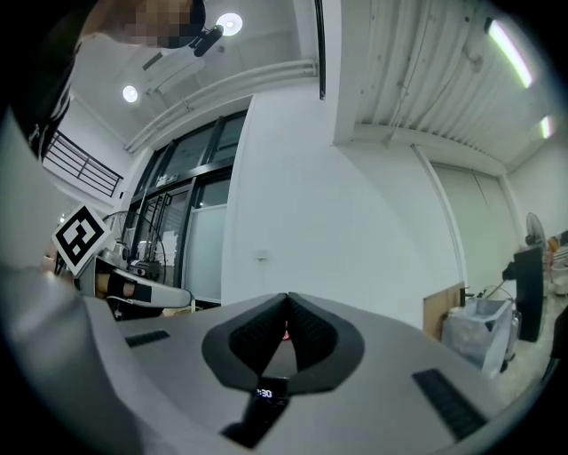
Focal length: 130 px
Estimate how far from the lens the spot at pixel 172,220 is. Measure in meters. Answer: The camera is 1.842 meters from the spot at pixel 172,220.
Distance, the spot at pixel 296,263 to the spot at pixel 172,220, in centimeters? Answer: 217.3 centimeters
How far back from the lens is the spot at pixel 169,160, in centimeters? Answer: 260.8 centimeters from the camera.
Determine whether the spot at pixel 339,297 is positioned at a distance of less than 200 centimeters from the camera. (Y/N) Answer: Y
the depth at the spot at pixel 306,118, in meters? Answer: 1.556 meters from the camera.
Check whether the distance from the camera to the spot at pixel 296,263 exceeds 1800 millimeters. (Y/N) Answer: N
